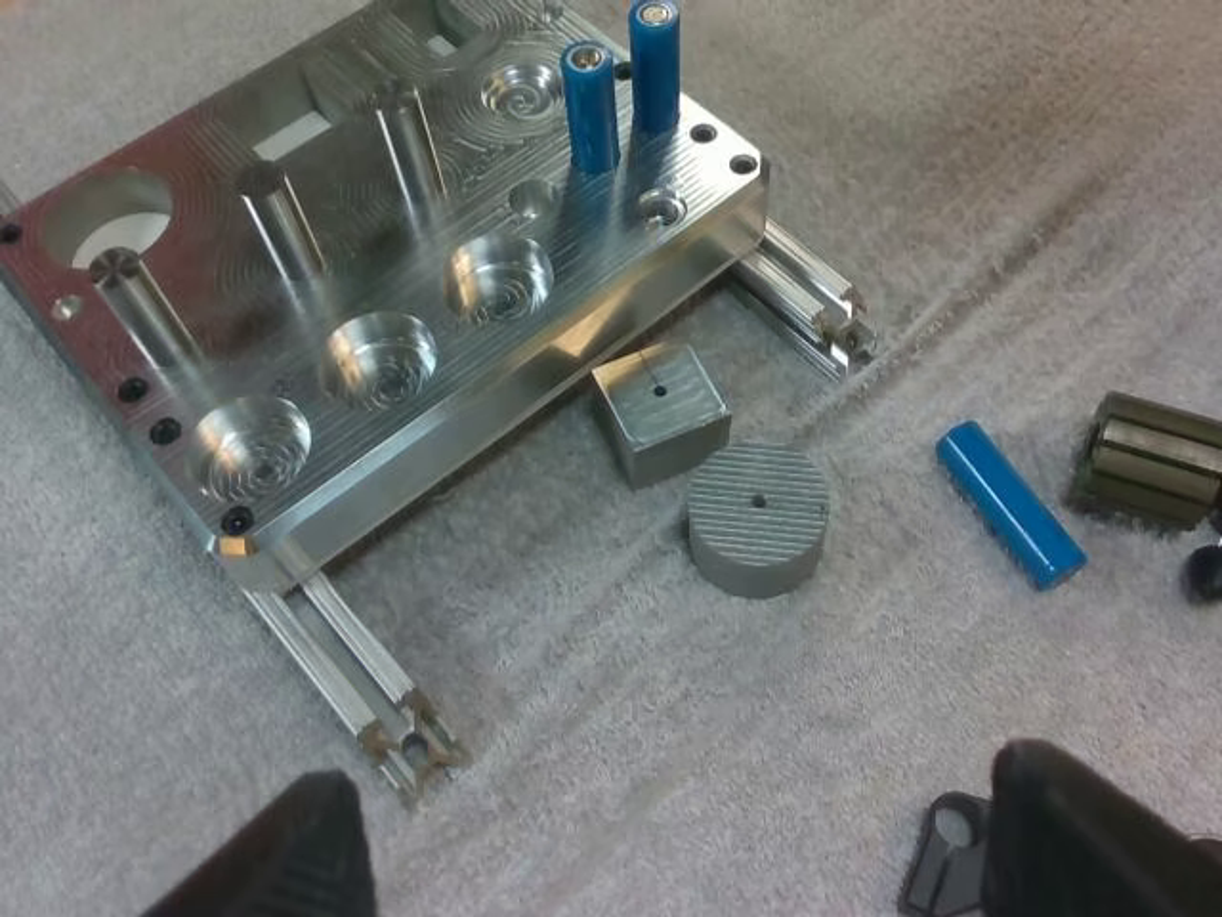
In a pixel editor, which arrow, right or left, would you hold to drag a marker placed on the glossy bright blue cylinder near (1016, 514) over to the grey square block near (663, 411)?
[A] left
[B] right
[A] left
To move the view from the grey square block near (663, 411) over to the glossy bright blue cylinder near (1016, 514), should the camera pan right or left?
[A] right
[B] left
[A] right
